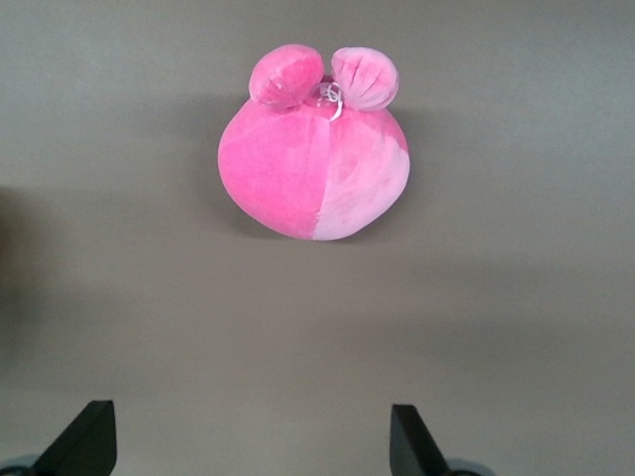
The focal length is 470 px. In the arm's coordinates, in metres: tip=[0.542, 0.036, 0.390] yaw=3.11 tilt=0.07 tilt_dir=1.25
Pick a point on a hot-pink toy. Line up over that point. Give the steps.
Hot-pink toy: pixel (314, 159)
Going straight down, the gripper lands at: (283, 235)
Offset right in the image ≈ 0.031 m
Offset up in the image ≈ 0.087 m
Image right, in the arm's axes = (cos(yaw), sin(yaw)) = (cos(3.11), sin(3.11)) = (-1.000, 0.032)
Image up, in the arm's axes = (-sin(yaw), cos(yaw)) = (-0.032, -1.000)
Move = offset right · image right + offset up · image up = 0.031 · (-1.000, 0.032) + 0.087 · (-0.032, -1.000) = (-0.034, -0.086) m
New position = tip + move = (0.542, 0.036) + (-0.034, -0.086) = (0.508, -0.050) m
Length of the move = √((-0.034)² + (-0.086)²) = 0.092 m
Lined up already (within 0.02 m)? 0.092 ≥ 0.02, so no
